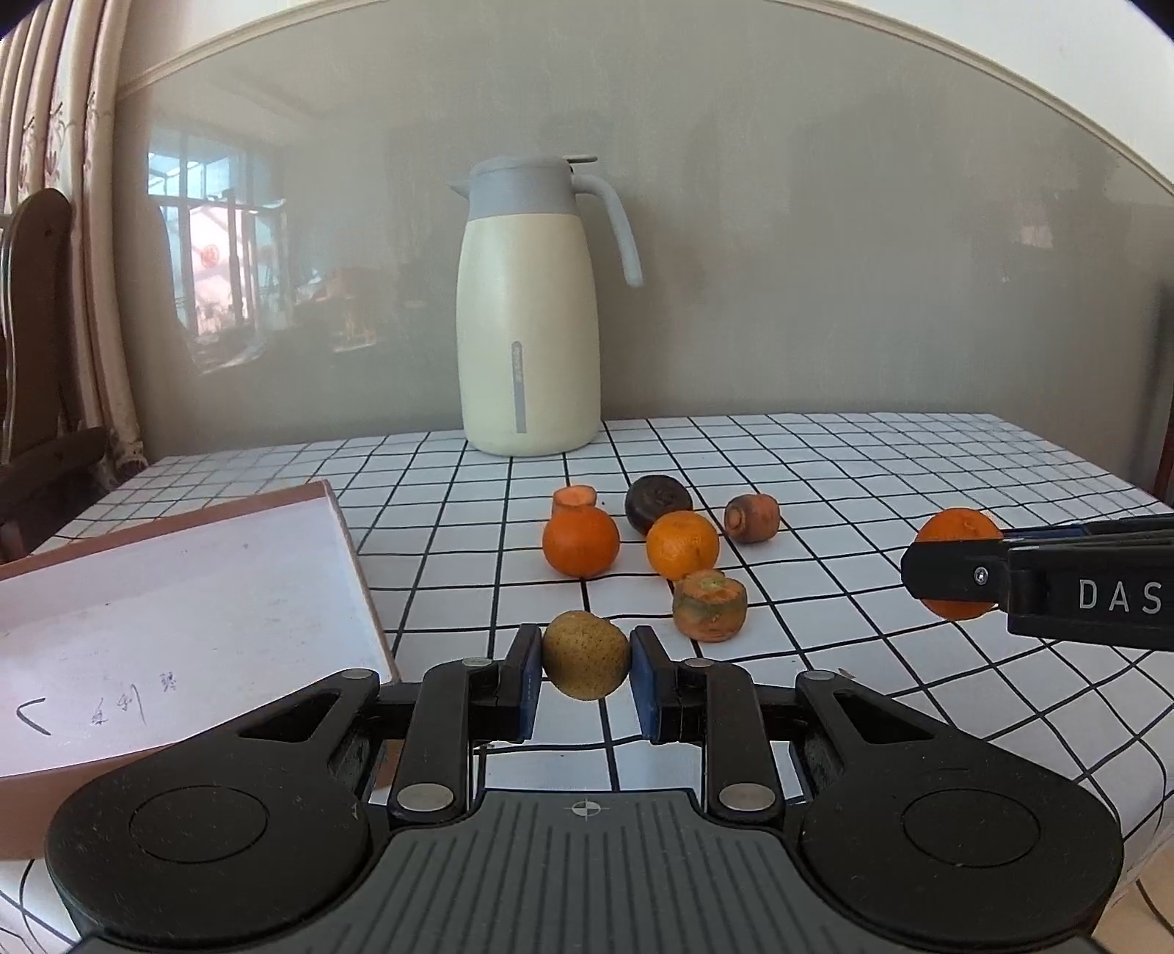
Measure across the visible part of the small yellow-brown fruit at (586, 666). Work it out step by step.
Actual span: about 2.4 cm
Endpoints: (586, 611), (586, 701)
Apparent span = 701 - 611 = 90 px
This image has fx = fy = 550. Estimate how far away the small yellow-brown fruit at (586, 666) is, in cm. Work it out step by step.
Distance = focal length * actual span / apparent span = 550 * 2.4 / 90 = 14.7 cm
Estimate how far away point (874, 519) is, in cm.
35.1
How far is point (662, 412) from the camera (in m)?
0.617
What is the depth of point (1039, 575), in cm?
8.3
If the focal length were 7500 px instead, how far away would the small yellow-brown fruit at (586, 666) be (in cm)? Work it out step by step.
Distance = focal length * actual span / apparent span = 7500 * 2.4 / 90 = 200.0 cm
